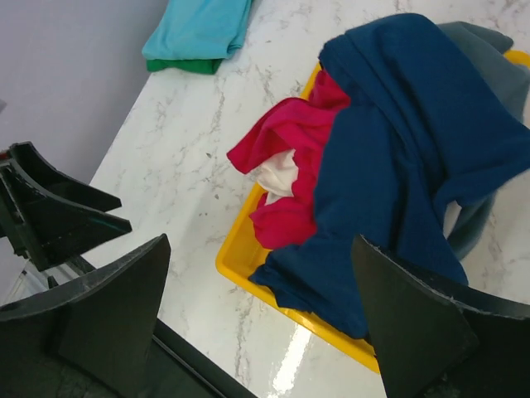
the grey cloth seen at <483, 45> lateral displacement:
Right 19.5 centimeters.
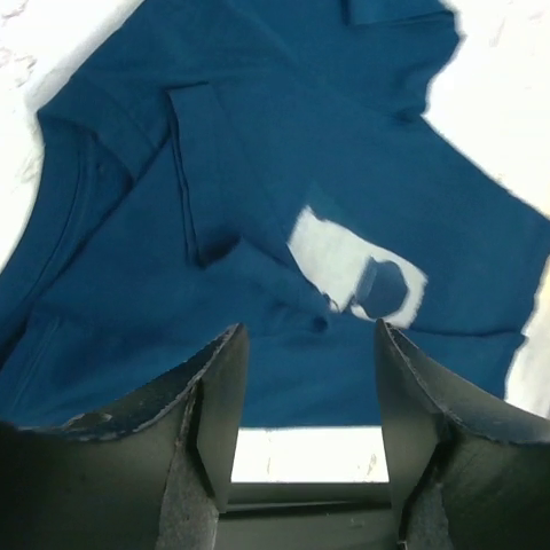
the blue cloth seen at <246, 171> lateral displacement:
Left 4.4 centimeters.
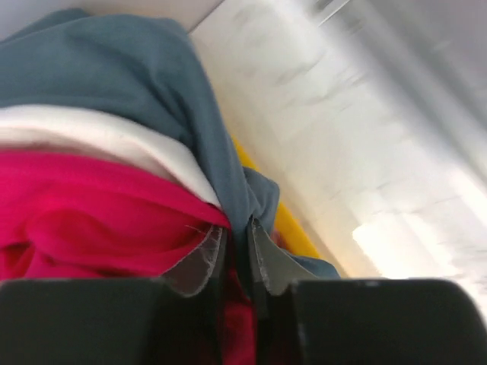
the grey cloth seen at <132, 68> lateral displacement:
Left 5.6 centimeters.
